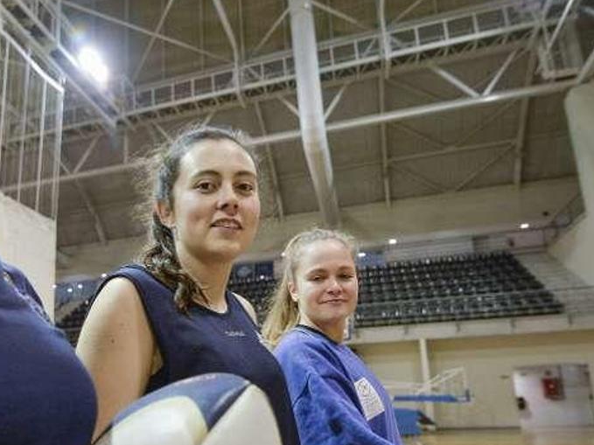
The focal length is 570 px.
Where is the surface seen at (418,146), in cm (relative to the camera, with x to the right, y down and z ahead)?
(311, -200, 1589)

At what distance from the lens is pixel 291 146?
15.3 m

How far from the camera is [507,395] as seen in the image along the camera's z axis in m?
13.5

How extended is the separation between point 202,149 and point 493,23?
13158 millimetres

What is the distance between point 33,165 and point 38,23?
4.70 meters

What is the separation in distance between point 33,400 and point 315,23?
13631 millimetres

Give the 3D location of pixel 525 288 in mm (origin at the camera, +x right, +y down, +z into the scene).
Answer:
(5238, 1546, 14509)

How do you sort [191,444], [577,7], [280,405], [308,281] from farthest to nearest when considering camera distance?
[577,7], [308,281], [280,405], [191,444]

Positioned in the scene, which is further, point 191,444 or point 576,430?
point 576,430

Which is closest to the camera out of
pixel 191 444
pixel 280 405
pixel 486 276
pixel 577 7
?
pixel 191 444

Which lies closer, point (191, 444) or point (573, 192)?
point (191, 444)

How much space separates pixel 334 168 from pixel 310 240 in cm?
1413

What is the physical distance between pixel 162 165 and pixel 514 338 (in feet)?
43.7

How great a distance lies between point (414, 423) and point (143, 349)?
11.6 meters

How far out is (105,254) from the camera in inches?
694

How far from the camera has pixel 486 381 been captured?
44.4ft

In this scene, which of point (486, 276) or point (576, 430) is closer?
point (576, 430)

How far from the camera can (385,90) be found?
14084mm

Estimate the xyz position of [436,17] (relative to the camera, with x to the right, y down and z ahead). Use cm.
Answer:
(287, -433, 1283)

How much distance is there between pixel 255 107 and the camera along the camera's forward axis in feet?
45.4

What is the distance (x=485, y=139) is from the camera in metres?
15.8

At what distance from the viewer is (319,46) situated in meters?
12.9

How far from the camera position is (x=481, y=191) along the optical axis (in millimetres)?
17034
